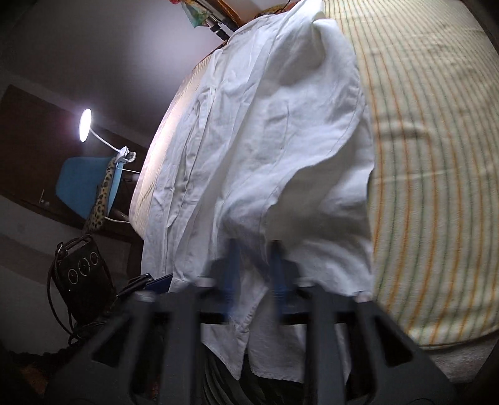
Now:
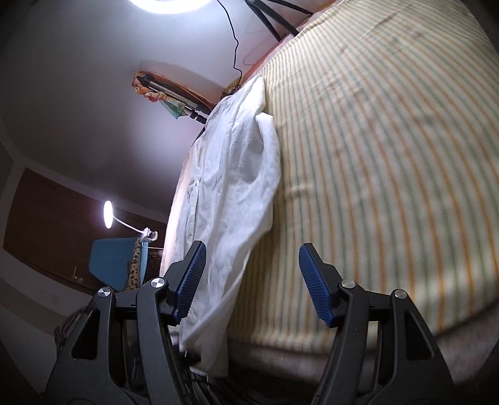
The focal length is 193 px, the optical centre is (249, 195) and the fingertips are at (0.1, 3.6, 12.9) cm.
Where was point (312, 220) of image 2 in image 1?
[437, 174]
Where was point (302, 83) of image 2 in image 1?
[399, 27]
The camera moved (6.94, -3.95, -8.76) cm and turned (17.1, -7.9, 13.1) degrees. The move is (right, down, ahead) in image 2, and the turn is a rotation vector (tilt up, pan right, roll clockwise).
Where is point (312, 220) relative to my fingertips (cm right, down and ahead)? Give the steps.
Same point in image 1: (437, 174)
Lens distortion: too large to triangulate
Estimated depth ≈ 15.0 cm
Right of the camera ≈ 5.1 cm
Down from the camera ≈ 2.0 cm
Offset = (right, down, depth) − fingertips = (5.1, 2.0, 15.0) − (0.1, 3.6, 12.9) = (5.0, -1.6, 2.1) cm
Between the fingers? no
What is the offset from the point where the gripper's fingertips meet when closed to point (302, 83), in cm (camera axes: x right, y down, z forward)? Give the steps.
Same point in image 1: (399, 27)
Lens distortion: too large to triangulate
Estimated depth ≈ 21.9 cm
Right of the camera ≈ 7.1 cm
Down from the camera ≈ -15.0 cm
Offset = (right, down, depth) − fingertips = (7.1, -15.0, 21.9) − (0.1, 3.6, 12.9) = (7.0, -18.6, 9.0) cm
Between the fingers? no
